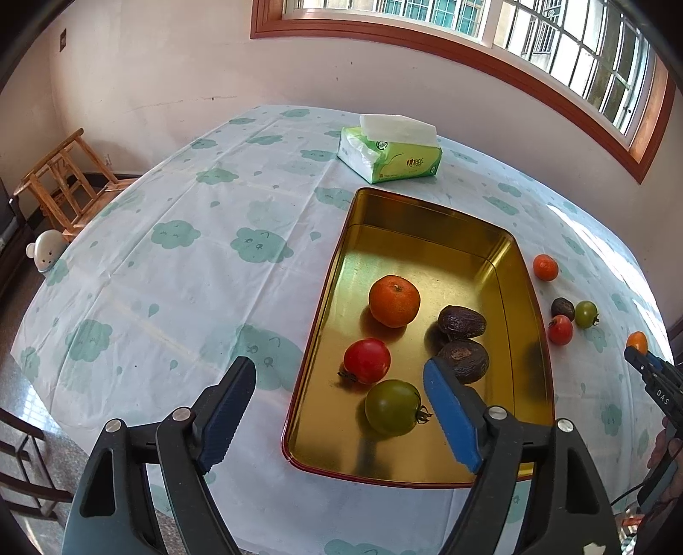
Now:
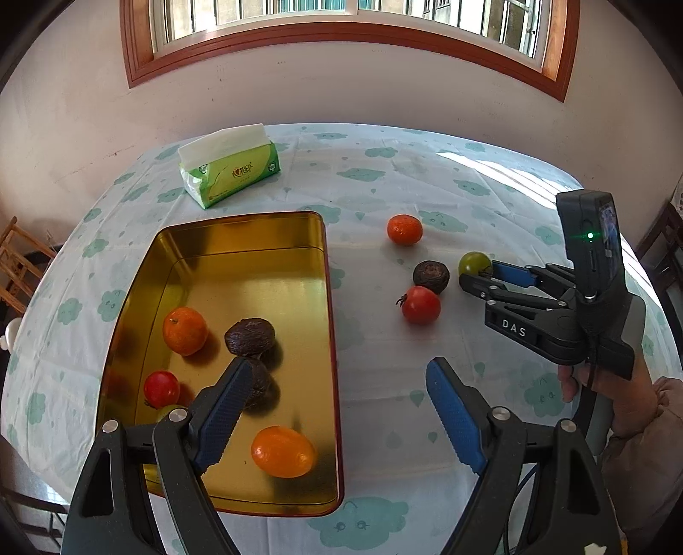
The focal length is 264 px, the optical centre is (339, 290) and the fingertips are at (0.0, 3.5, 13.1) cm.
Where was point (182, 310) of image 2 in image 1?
[401, 279]
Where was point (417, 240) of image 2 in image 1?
[553, 278]
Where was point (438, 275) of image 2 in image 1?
[570, 311]
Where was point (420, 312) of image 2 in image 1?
[564, 336]
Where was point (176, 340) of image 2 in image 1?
[398, 309]
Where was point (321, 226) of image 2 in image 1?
[510, 246]
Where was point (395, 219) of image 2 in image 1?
[541, 257]
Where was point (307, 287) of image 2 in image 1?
[474, 291]
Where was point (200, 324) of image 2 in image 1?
[418, 299]
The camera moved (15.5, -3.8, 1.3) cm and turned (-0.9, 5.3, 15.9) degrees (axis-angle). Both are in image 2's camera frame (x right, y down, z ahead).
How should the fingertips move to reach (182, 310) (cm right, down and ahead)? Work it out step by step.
In image 1: (401, 279)
Lens distortion: too large to triangulate
Depth by eye ≈ 18.8 cm
Right of the camera ≈ -12.9 cm
Down from the camera ≈ 1.7 cm
Offset = (right, down, depth) - fingertips = (-12.9, 1.7, 18.8) - (0.0, 3.5, 13.1) = (-12.9, -1.8, 5.7) cm
Between the fingers? no
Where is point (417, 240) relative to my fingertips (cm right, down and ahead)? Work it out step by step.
In image 1: (553, 278)
Lens distortion: too large to triangulate
Depth by eye ≈ 26.9 cm
Right of the camera ≈ 8.3 cm
Down from the camera ≈ -5.4 cm
Offset = (right, down, depth) - fingertips = (8.3, -5.4, 26.9) - (0.0, 3.5, 13.1) = (8.3, -8.9, 13.8) cm
Between the fingers? no
